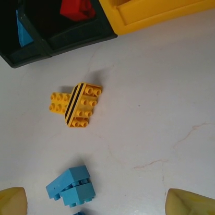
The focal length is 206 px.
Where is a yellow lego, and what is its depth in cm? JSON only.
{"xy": [58, 102], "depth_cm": 30.7}
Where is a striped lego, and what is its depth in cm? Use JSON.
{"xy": [79, 106], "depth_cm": 26.6}
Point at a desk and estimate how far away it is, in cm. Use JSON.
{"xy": [178, 104], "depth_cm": 20.9}
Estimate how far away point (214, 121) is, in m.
0.186
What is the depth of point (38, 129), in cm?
37.6
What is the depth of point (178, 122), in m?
0.208
